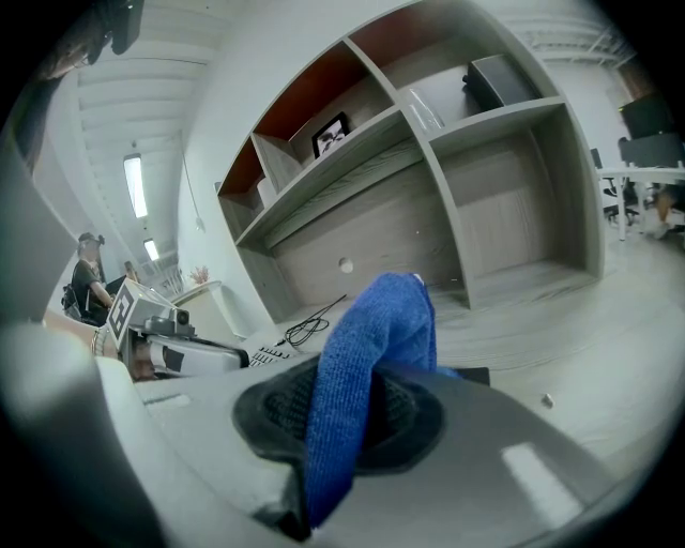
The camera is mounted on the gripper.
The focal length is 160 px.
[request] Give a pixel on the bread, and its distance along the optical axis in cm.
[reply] Not in the image.
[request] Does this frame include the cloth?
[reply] Yes.
